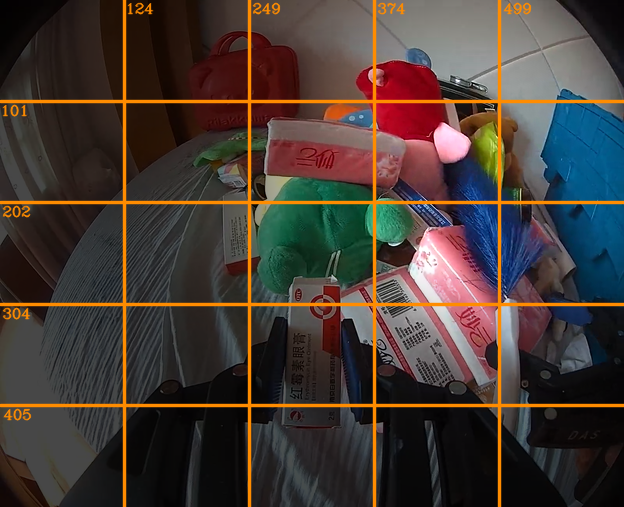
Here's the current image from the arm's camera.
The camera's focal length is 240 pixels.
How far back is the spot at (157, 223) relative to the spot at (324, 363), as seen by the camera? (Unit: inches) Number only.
8.8
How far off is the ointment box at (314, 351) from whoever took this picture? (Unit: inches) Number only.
4.1
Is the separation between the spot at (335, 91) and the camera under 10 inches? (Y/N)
N
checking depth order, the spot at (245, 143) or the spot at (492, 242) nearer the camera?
spot at (492, 242)
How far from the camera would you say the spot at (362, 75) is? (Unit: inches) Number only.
8.5
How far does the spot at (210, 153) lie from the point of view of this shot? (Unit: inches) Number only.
11.6
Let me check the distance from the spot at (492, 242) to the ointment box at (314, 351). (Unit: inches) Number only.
5.5
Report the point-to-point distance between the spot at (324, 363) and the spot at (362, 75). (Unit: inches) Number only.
11.8
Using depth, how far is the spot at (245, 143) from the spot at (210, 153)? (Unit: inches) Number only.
2.1
